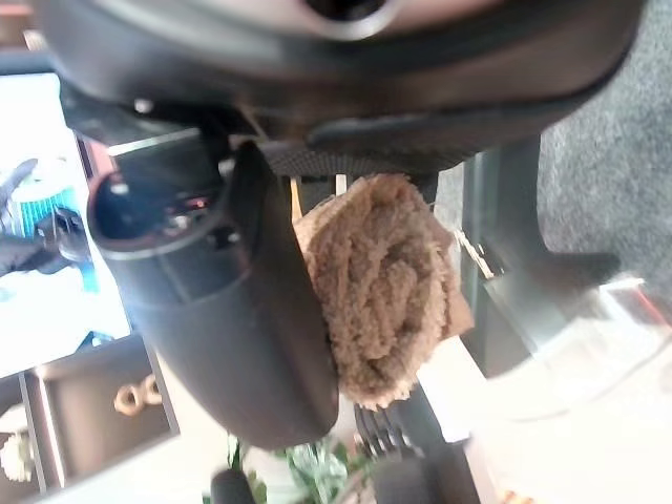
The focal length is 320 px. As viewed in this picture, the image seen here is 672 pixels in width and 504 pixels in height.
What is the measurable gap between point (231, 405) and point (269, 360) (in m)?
0.019

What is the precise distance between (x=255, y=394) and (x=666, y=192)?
0.421m

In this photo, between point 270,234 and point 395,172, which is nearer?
point 270,234

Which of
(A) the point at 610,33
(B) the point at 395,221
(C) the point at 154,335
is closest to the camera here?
(A) the point at 610,33

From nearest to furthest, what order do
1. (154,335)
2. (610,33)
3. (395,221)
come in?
(610,33) < (154,335) < (395,221)

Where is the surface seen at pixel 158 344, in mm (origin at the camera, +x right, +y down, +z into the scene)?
(-35, 17, 64)

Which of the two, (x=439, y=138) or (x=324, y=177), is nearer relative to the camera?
(x=439, y=138)

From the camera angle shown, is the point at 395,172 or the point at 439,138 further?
the point at 395,172

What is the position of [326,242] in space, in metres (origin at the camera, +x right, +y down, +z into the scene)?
(-0.002, -0.005, 0.082)

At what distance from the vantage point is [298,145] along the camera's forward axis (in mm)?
69

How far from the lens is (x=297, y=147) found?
0.074 metres

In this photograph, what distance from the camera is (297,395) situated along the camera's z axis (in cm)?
7.9

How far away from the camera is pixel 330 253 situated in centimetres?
8.2

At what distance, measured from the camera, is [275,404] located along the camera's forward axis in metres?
0.079

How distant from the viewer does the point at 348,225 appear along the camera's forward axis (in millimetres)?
83

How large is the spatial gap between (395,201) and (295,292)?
0.123 feet

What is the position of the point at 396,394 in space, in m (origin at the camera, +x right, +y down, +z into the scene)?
(0.017, 0.037, 0.088)

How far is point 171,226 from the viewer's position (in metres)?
0.051

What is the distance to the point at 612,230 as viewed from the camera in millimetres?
340

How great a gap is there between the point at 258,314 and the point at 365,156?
0.042 meters

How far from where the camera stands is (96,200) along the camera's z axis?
52mm

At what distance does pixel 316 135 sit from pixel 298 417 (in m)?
0.070

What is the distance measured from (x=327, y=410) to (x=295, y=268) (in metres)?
0.045
